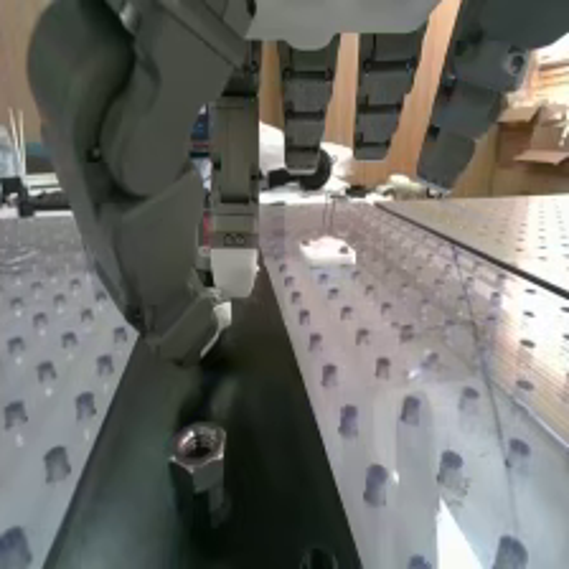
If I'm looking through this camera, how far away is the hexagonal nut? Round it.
9cm
